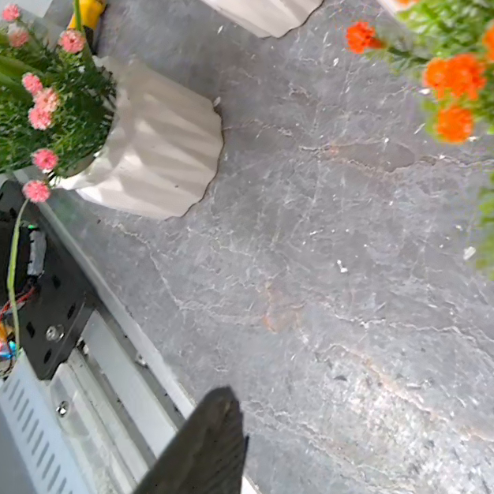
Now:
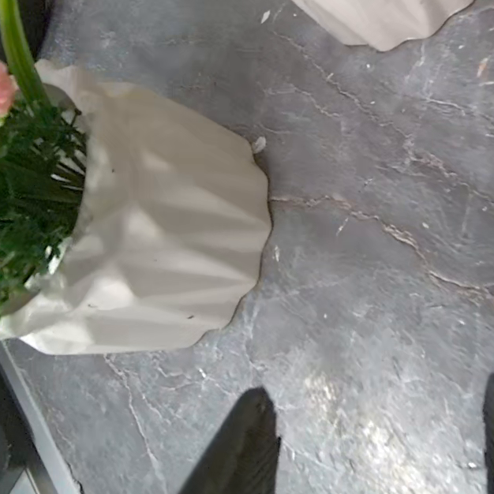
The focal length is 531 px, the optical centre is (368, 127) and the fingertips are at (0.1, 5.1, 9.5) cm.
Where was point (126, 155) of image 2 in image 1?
[135, 93]
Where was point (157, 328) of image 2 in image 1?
[159, 190]
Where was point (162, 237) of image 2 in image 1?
[156, 135]
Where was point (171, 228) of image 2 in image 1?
[161, 132]
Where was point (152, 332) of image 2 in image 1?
[156, 192]
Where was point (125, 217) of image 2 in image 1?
[136, 122]
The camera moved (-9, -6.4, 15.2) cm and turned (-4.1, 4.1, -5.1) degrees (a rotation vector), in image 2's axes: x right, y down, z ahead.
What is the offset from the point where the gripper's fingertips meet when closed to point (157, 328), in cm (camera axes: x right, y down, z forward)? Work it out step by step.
Match in image 1: (159, 190)
Lens distortion: small
Without the rotation = (159, 190) rotated by (4.1, -4.1, 5.1) degrees = (112, 132)
Shift in y = 132 - 328 = -196 px
Pixels from centre = 132 - 127 = 5 px
Depth = (focal length · move down - pixels from centre · move ahead) / shift = (531 · (-6.4) - 5 · 15.2) / (-196) = (-3398.4 - 76) / (-196) = -3474.4 / (-196) = 17.7 cm
Right of the camera ≈ -7.1 cm
Down from the camera ≈ 6.3 cm
From the fingertips = (right, down, depth) - fingertips = (-7.1, 6.3, 17.7) - (0.1, 5.1, 9.5) = (-7.2, 1.2, 8.2) cm
Is that point where the fingertips would close? no
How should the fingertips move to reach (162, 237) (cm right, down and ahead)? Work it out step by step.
Match in image 1: (156, 135)
Lens distortion: small
Without the rotation = (156, 135) rotated by (4.1, -4.1, 5.1) degrees = (112, 75)
Shift in y = 75 - 237 = -162 px
Pixels from centre = 75 - 127 = -52 px
Depth = (focal length · move down - pixels from centre · move ahead) / shift = (531 · (-6.4) - (-52) · 15.2) / (-162) = (-3398.4 - (-790.4)) / (-162) = -2608 / (-162) = 16.1 cm
Right of the camera ≈ -6.3 cm
Down from the camera ≈ 3.1 cm
From the fingertips = (right, down, depth) - fingertips = (-6.3, 3.1, 16.1) - (0.1, 5.1, 9.5) = (-6.4, -2.0, 6.6) cm
Is that point where the fingertips would close? no
